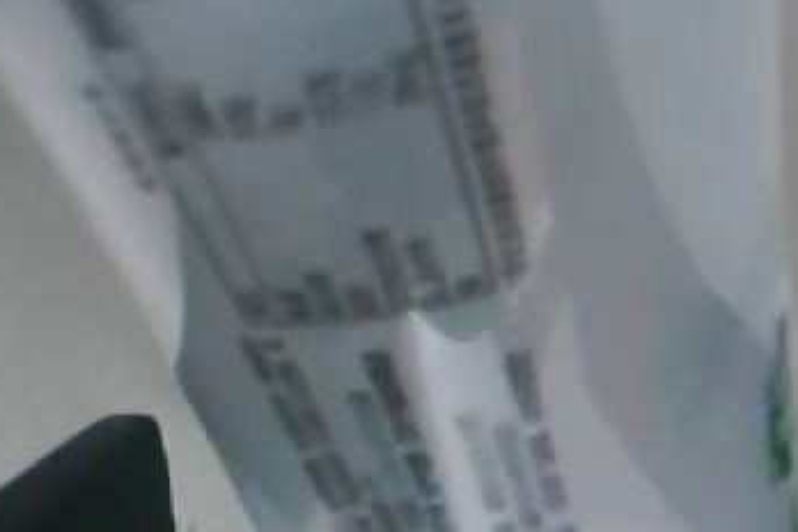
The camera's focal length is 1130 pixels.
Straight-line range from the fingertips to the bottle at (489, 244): 2.1 in.
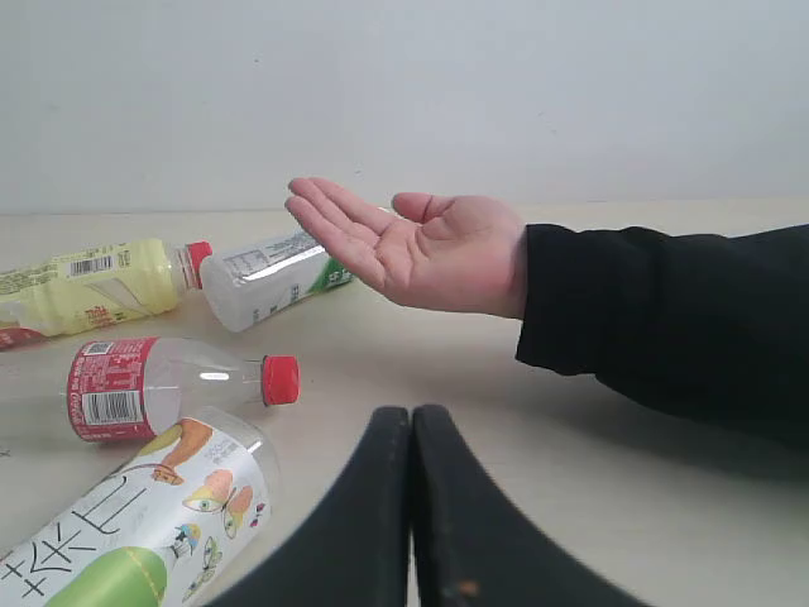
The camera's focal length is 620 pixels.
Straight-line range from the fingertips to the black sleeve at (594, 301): 8.6 in.
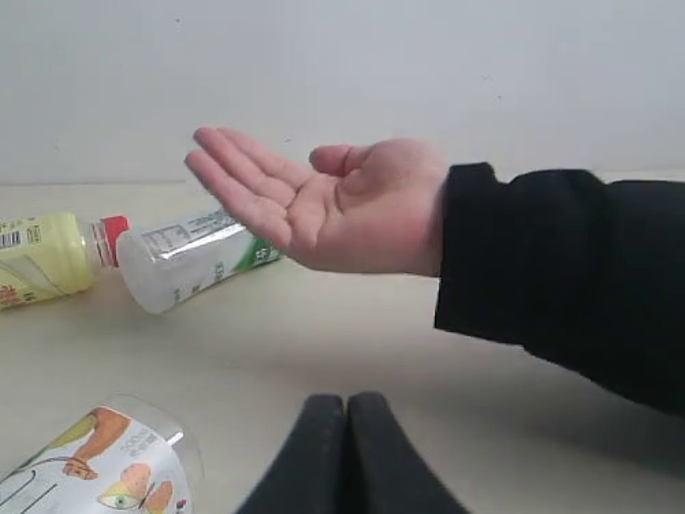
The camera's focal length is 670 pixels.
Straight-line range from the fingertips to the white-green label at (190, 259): 15.1 in.
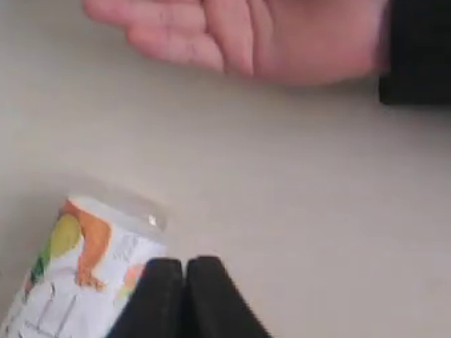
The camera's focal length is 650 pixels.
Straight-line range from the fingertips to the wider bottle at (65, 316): 9.2 in.
